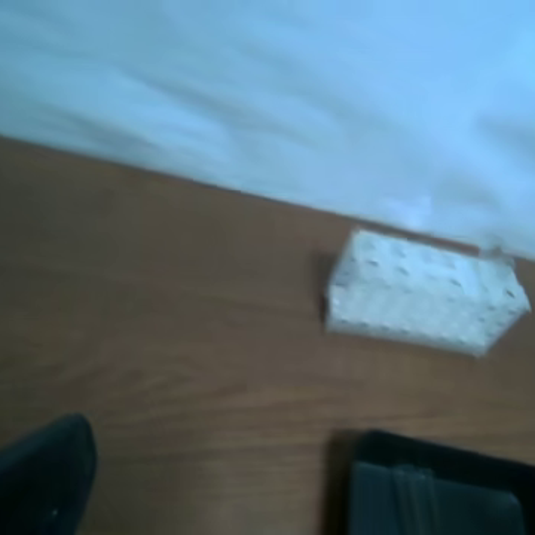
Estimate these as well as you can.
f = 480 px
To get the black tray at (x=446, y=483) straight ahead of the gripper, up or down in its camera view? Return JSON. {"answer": "down"}
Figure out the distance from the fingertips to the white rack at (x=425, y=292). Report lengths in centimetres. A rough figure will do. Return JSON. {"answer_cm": 37}
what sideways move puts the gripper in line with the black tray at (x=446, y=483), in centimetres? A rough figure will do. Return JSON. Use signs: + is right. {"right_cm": 9}
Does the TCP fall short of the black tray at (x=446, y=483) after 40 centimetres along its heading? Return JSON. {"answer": false}
